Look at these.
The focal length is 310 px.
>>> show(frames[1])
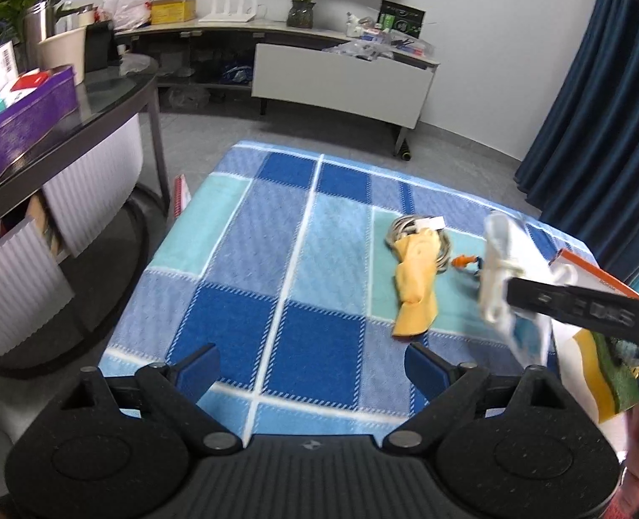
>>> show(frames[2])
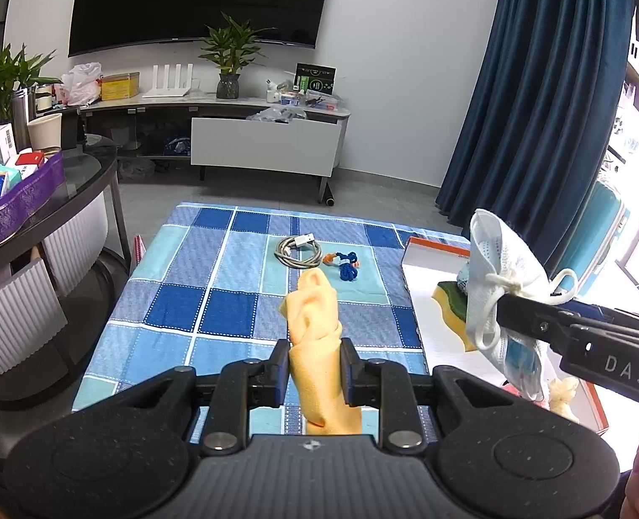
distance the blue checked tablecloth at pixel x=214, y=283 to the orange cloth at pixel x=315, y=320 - 26.0 centimetres
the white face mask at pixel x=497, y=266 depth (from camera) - 15.6 centimetres
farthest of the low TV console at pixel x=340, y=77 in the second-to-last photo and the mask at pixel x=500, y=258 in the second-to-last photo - the low TV console
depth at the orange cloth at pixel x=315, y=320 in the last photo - 14.3 centimetres
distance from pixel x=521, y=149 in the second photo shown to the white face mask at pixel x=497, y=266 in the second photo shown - 127.5 centimetres
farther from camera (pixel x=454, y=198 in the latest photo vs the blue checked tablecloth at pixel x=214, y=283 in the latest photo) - pixel x=454, y=198 in the latest photo
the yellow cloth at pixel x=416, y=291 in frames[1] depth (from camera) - 21.7 centimetres
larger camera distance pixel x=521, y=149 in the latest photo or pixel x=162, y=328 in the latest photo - pixel x=521, y=149 in the latest photo
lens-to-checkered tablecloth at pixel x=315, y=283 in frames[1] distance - 23.6 centimetres
